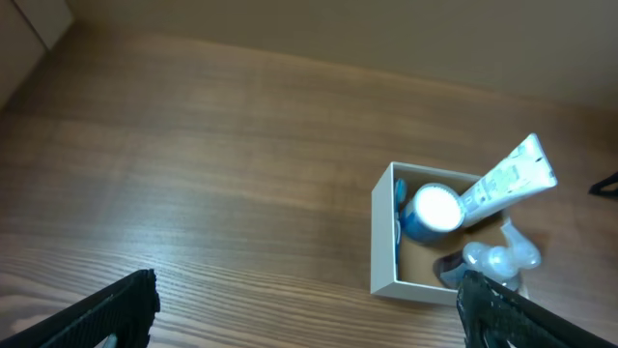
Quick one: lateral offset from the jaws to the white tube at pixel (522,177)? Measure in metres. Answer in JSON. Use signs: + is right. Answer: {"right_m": 0.284}
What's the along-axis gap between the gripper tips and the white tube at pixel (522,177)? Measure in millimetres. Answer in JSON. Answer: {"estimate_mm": 300}
